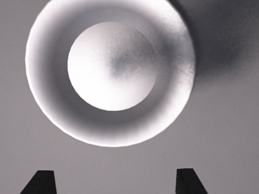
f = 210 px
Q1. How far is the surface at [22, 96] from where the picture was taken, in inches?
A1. around 10.7 inches

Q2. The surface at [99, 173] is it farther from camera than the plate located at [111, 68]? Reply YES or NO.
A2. YES

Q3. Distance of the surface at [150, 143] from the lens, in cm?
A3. around 29.0 centimetres

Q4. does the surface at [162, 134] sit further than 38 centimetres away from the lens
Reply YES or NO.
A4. NO

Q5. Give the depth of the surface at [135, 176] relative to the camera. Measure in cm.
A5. around 30.8 centimetres

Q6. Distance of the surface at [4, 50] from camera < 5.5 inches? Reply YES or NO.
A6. NO

